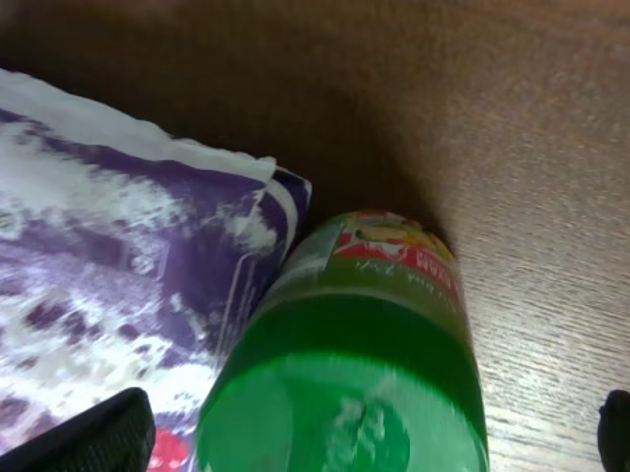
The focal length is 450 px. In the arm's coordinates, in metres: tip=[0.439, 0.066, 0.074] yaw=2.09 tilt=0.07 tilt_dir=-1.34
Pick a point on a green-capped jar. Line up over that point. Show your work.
Green-capped jar: at (342, 419)
Where the gripper would land: (369, 414)
Offset right in the image ≈ -0.005 m
Offset up in the image ≈ 0.001 m
Image right, in the arm's axes = (cos(yaw), sin(yaw)) = (cos(2.09), sin(2.09)) = (-0.496, 0.868)
Image up, in the arm's axes = (-sin(yaw), cos(yaw)) = (-0.868, -0.496)
Move = offset right × image right + offset up × image up = -0.005 × (-0.496, 0.868) + 0.001 × (-0.868, -0.496) = (0.002, -0.005) m
Target = tip + move = (0.439, 0.066) + (0.002, -0.005) = (0.441, 0.061) m
Distance to move = √(0.002² + (-0.005)²) = 0.005 m
Lined up before the move (within 0.02 m)? 0.005 < 0.02, so yes
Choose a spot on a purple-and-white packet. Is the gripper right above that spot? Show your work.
Purple-and-white packet: at (113, 229)
Where the gripper would land: (369, 414)
Offset right in the image ≈ -0.067 m
Offset up in the image ≈ 0.029 m
Image right, in the arm's axes = (cos(yaw), sin(yaw)) = (cos(2.09), sin(2.09)) = (-0.496, 0.868)
Image up, in the arm's axes = (-sin(yaw), cos(yaw)) = (-0.868, -0.496)
Move = offset right × image right + offset up × image up = -0.067 × (-0.496, 0.868) + 0.029 × (-0.868, -0.496) = (0.008, -0.073) m
Target = tip + move = (0.439, 0.066) + (0.008, -0.073) = (0.447, -0.007) m
Distance to move = √(0.008² + (-0.073)²) = 0.073 m
Lined up (within 0.02 m)? 0.073 ≥ 0.02, so no
